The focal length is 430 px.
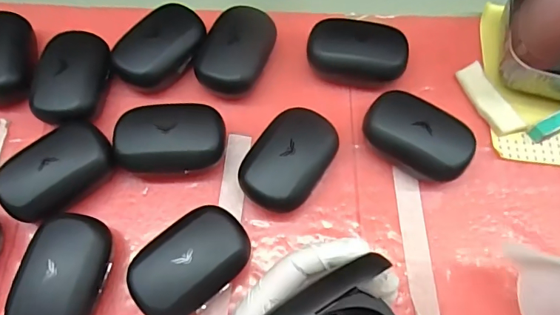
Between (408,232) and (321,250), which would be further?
(408,232)

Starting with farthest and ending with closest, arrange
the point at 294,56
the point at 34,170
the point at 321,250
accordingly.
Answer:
the point at 294,56 → the point at 34,170 → the point at 321,250

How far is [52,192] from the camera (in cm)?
31.4

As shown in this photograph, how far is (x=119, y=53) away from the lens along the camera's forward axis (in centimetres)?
36.7

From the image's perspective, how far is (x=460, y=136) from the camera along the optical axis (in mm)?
333

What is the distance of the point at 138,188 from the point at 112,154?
36mm

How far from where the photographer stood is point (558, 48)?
340mm

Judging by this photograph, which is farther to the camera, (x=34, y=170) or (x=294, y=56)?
(x=294, y=56)

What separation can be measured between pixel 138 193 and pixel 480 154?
0.286m

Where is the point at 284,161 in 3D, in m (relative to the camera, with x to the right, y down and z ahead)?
(0.003, 0.003, 0.320)

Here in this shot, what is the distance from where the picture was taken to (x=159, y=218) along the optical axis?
34.1cm

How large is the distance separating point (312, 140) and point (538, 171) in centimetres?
19.2

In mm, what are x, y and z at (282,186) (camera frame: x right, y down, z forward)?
(2, 21, 313)

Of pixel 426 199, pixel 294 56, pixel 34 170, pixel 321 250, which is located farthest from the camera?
pixel 294 56

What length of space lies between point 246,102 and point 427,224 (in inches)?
7.21

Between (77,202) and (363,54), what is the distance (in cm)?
26.3

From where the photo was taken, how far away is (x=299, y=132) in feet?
1.086

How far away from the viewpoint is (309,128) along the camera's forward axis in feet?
1.092

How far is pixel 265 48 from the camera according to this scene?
14.61 inches

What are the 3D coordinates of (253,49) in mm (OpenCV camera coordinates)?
(-23, -92, 363)

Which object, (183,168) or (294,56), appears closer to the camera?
(183,168)

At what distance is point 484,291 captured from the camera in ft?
1.056

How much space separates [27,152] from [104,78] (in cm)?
8.6
